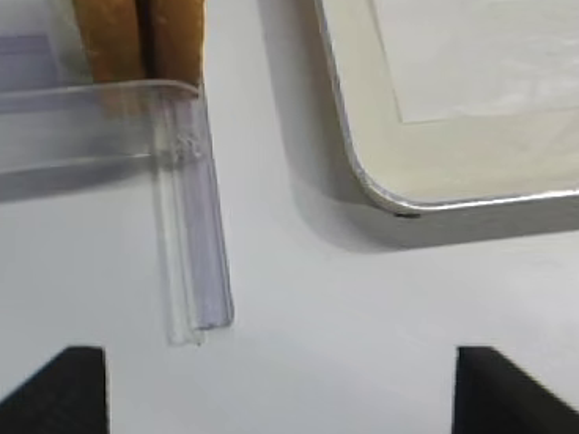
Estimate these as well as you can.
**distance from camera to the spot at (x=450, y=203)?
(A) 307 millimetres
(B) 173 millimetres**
(A)

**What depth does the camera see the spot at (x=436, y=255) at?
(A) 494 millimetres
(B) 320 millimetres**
(B)

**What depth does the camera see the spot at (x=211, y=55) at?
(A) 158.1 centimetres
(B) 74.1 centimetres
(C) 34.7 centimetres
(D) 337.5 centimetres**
(C)

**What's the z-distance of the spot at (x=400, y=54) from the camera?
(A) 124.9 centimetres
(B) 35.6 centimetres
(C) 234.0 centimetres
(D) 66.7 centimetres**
(B)

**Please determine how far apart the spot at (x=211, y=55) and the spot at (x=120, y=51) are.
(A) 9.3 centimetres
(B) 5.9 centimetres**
(A)

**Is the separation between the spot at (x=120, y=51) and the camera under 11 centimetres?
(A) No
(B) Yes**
(A)

